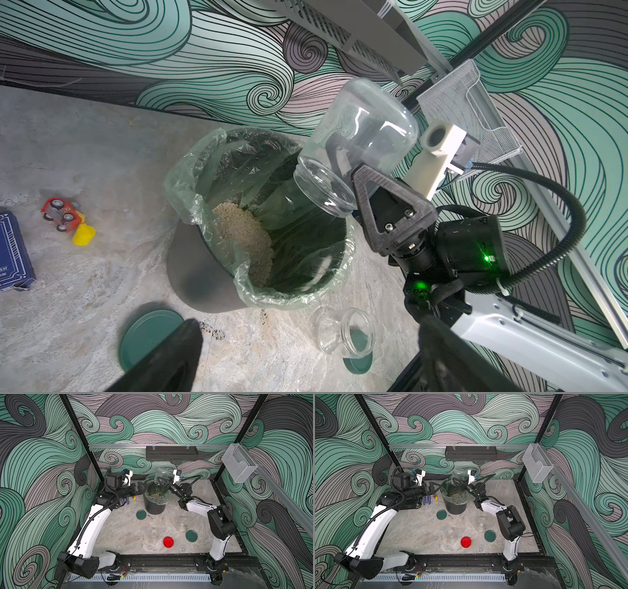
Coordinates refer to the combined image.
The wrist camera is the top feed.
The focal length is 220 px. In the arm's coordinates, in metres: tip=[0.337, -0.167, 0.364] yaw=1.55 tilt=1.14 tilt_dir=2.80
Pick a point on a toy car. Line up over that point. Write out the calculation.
Toy car: at (60, 214)
Where the gripper would land: (180, 344)
Error right in the picture ~ -0.198 m
Error up in the picture ~ 0.142 m
Picture right, in the arm's axes = (cos(yaw), sin(yaw)) = (cos(1.55), sin(1.55)) = (0.021, 1.000)
Picture up, in the arm's axes = (-sin(yaw), cos(yaw)) = (-1.000, 0.021)
Move = error right * picture right + error up * picture up = -0.198 * (0.021, 1.000) + 0.142 * (-1.000, 0.021) = (-0.146, -0.195) m
Target = tip + move = (0.337, -0.167) + (-0.146, -0.195) = (0.191, -0.362) m
Distance to move = sqrt((-0.146)**2 + (-0.195)**2) = 0.244 m
Lined up before the move (within 0.02 m)? 0.244 >= 0.02, so no
